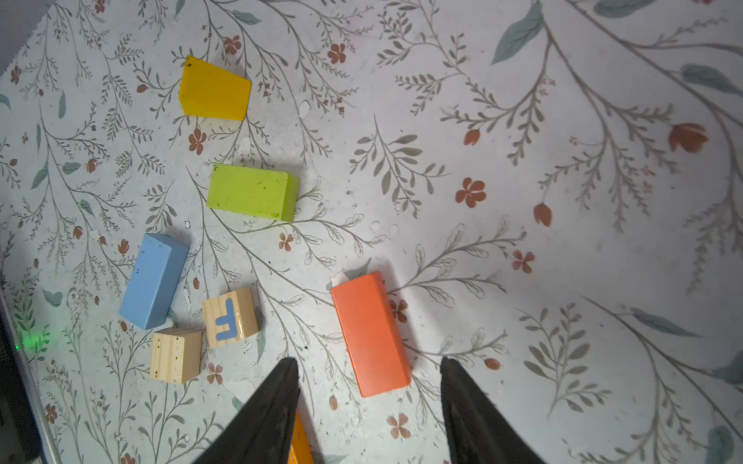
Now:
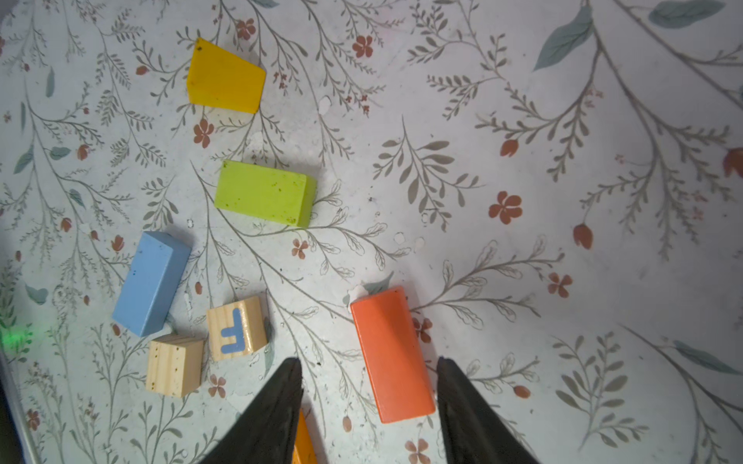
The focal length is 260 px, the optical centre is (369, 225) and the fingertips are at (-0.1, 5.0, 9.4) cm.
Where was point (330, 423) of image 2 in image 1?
[318, 403]
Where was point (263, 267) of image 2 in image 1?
[253, 260]
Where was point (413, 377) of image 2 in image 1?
[390, 354]
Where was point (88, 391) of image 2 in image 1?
[99, 384]
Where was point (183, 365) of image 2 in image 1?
[182, 353]
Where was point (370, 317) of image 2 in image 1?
[350, 301]
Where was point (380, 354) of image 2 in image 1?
[359, 335]
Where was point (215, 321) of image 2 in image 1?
[210, 311]
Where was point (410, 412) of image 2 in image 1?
[387, 386]
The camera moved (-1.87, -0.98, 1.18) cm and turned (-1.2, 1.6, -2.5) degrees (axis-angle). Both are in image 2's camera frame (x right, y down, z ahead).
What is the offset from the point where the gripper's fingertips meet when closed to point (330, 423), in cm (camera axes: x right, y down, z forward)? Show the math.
In image 1: (318, 403)
Lens distortion: small
With the camera's turn undone = (318, 403) rotated by (1.2, -1.6, 2.5) degrees = (304, 394)
Disparity in y = 394 - 423 = -29 px
Pixels from centre = 394 - 225 = 169 px
Depth = (focal length · move down - pixels from centre · move ahead) / disparity = (260 · (-0.98) - 169 · 1.18) / (-29) = (-254.8 - 199.42) / (-29) = -454.22 / (-29) = 15.7 cm
Right of the camera ≈ -2.3 cm
Down from the camera ≈ 11.2 cm
From the fingertips = (right, down, depth) - fingertips = (-2.3, 11.2, 15.7) - (-0.1, 5.0, 9.4) = (-2.2, 6.2, 6.3) cm
Between the fingers? no
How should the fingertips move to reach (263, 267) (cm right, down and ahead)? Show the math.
In image 1: (253, 260)
Lens distortion: small
With the camera's turn undone = (253, 260) rotated by (1.2, -1.6, 2.5) degrees = (243, 250)
Disparity in x = 243 - 263 = -20 px
Pixels from centre = 243 - 369 = -126 px
Depth = (focal length · move right - pixels from centre · move ahead) / disparity = (260 · (-1.87) - (-126) · 1.18) / (-20) = (-486.2 - (-148.68)) / (-20) = -337.52 / (-20) = 16.9 cm
Right of the camera ≈ -6.8 cm
Down from the camera ≈ 2.5 cm
From the fingertips = (right, down, depth) - fingertips = (-6.8, 2.5, 16.9) - (-0.1, 5.0, 9.4) = (-6.7, -2.5, 7.5) cm
Between the fingers? no
